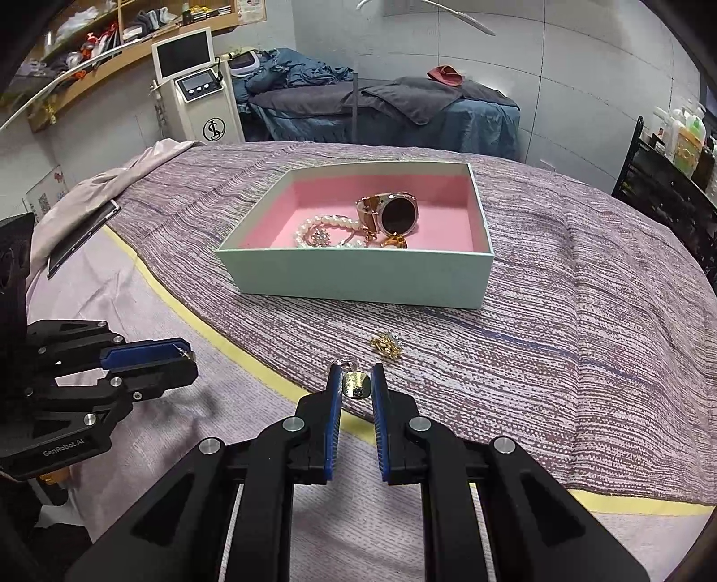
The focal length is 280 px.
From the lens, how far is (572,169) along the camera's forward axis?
84.2 centimetres

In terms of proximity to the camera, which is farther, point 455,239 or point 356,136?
point 356,136

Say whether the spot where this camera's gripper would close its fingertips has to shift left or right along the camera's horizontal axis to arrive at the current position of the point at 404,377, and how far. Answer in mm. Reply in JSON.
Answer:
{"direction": "right", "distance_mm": 26}

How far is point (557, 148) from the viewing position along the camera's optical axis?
84.4 centimetres

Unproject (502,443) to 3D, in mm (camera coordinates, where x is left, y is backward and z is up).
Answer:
(-43, -66, -42)

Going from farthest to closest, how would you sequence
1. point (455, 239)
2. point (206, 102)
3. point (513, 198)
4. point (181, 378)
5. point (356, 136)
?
point (206, 102) > point (356, 136) > point (513, 198) > point (455, 239) > point (181, 378)

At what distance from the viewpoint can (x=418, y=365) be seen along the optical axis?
161 millimetres

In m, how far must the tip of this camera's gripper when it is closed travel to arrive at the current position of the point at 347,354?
0.046

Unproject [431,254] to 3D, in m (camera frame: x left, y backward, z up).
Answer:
(-0.042, -0.153, 0.027)

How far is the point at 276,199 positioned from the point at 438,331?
0.210m

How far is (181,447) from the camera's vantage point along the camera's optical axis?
0.439 feet

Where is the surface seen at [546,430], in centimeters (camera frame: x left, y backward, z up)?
(-10.6, -11.6, -7.2)

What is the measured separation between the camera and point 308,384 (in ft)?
0.537

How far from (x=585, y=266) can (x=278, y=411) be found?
0.891 ft

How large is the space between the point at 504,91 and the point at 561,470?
145.5 cm

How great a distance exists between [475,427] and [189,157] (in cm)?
76.8

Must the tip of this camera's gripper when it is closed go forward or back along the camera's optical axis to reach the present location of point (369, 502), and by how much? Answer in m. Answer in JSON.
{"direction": "back", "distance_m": 0.021}

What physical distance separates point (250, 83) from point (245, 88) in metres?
0.066

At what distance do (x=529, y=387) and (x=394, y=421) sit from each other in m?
0.105

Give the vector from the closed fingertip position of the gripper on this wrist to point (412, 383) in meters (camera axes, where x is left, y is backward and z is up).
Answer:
(-0.031, -0.025, -0.012)

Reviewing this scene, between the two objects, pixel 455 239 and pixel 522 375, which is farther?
pixel 455 239

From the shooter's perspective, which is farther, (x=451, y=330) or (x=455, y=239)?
(x=455, y=239)

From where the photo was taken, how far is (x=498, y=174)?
0.308m

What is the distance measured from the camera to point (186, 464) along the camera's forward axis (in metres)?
0.055

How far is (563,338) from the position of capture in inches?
5.86

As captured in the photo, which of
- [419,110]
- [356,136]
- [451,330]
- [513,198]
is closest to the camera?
[451,330]

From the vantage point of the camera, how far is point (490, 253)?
5.68 inches
